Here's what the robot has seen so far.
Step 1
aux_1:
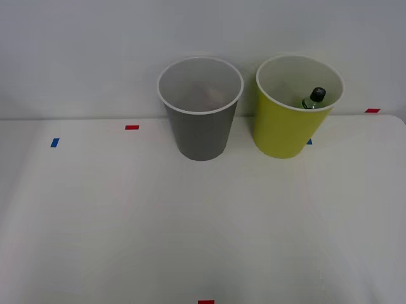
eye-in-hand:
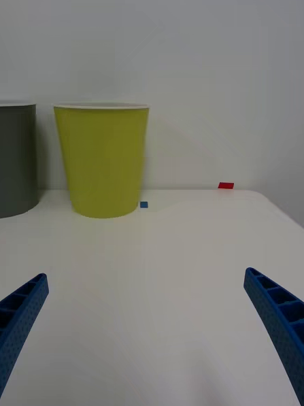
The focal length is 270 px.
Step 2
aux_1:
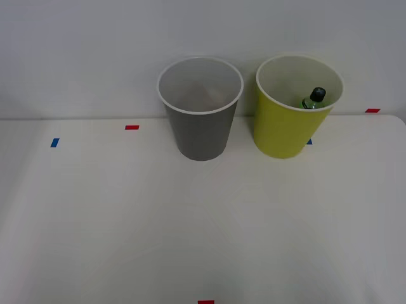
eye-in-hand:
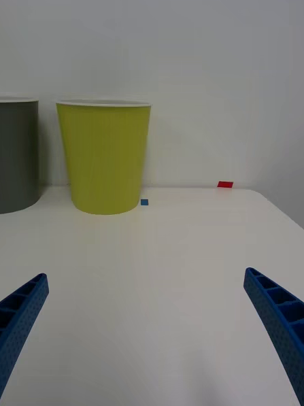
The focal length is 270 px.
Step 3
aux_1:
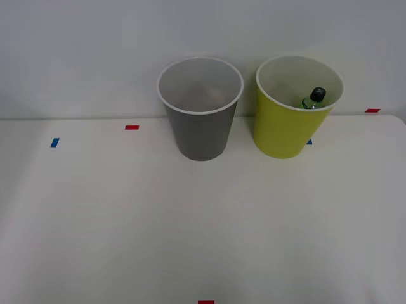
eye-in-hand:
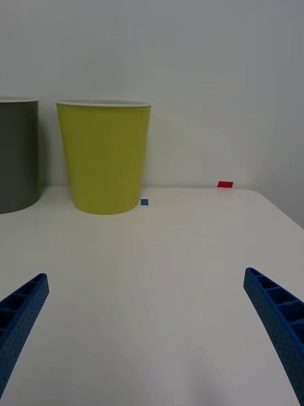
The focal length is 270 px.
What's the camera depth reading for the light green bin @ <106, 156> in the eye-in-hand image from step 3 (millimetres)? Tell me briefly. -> 521 mm from the camera.
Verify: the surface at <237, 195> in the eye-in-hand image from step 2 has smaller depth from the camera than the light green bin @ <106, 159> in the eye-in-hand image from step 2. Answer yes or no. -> no
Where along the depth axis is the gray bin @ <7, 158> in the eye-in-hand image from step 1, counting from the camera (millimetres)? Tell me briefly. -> Close to 513 mm.
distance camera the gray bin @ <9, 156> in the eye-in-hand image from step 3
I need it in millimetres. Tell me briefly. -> Roughly 518 mm.
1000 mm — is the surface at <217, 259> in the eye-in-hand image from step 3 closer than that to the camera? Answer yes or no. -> yes
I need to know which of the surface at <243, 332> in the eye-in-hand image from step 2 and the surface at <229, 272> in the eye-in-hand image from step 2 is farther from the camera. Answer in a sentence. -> The surface at <229, 272> in the eye-in-hand image from step 2 is more distant.
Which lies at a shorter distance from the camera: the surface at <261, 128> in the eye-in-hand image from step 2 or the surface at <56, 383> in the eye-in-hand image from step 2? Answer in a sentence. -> Pretty sure it's the surface at <56, 383> in the eye-in-hand image from step 2.
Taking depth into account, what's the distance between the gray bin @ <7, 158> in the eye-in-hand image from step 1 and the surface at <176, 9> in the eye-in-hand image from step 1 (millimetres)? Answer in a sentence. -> The distance is about 480 mm.
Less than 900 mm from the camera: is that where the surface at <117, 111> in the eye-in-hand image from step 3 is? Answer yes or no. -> yes
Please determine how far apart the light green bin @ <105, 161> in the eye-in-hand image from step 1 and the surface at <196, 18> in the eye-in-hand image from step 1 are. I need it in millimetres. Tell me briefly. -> 385 mm or so.
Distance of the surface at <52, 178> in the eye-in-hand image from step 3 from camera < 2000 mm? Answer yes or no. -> yes
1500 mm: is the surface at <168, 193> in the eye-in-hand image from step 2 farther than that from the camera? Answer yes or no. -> no
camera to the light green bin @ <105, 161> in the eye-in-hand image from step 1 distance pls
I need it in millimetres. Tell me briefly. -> Maybe 517 mm.
